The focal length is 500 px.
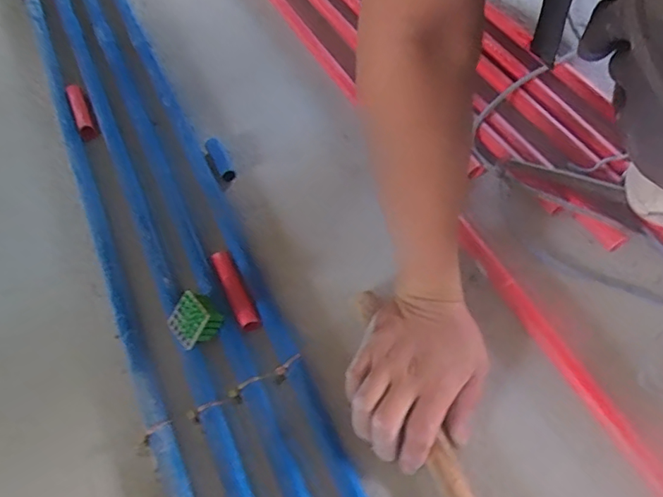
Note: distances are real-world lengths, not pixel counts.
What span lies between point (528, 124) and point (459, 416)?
1.283ft

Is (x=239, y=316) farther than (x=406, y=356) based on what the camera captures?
Yes

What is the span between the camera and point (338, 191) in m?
0.606

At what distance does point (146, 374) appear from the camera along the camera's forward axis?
0.467 metres

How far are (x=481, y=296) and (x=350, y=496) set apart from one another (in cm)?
22.6

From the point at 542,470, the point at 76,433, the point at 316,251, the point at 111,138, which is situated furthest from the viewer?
the point at 111,138

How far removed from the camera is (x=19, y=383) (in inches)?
19.76

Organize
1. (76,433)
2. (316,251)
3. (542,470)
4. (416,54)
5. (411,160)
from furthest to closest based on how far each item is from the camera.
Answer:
(316,251) > (76,433) > (542,470) > (411,160) > (416,54)

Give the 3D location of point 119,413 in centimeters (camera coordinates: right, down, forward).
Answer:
(-19.5, 15.2, 45.8)

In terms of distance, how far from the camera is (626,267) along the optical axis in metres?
0.507

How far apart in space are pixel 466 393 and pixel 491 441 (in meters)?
0.048

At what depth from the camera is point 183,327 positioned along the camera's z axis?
1.550ft

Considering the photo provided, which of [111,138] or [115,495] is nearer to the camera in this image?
[115,495]

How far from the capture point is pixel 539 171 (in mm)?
541

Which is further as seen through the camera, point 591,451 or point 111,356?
point 111,356

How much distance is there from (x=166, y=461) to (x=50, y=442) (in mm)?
128

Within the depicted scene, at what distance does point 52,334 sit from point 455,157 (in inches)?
17.45

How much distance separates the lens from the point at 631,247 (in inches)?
20.08

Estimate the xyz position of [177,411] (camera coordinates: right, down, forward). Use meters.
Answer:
(-0.141, 0.149, 0.454)

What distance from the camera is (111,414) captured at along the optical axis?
18.13 inches

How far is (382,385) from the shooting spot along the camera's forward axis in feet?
1.351

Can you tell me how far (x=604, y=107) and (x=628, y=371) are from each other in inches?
13.66

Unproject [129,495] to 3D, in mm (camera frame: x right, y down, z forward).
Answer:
(-172, 211, 423)
